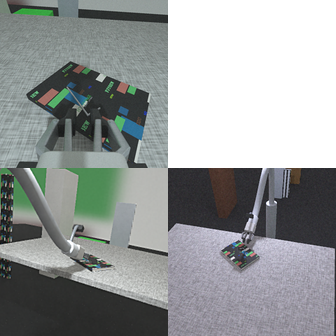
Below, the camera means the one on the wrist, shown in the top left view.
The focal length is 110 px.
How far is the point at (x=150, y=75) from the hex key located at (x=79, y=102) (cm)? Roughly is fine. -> Looks like 23 centimeters.
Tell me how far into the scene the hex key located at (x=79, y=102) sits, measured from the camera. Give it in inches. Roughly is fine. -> I'd estimate 8 inches.
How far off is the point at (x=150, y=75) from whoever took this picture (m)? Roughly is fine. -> Somewhere near 0.31 meters.
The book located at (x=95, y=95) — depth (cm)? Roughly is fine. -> The camera is 22 centimeters from the book located at (x=95, y=95).
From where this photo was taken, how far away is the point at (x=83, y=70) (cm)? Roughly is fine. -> Depth: 28 centimeters.
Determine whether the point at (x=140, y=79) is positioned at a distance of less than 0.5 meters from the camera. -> Yes
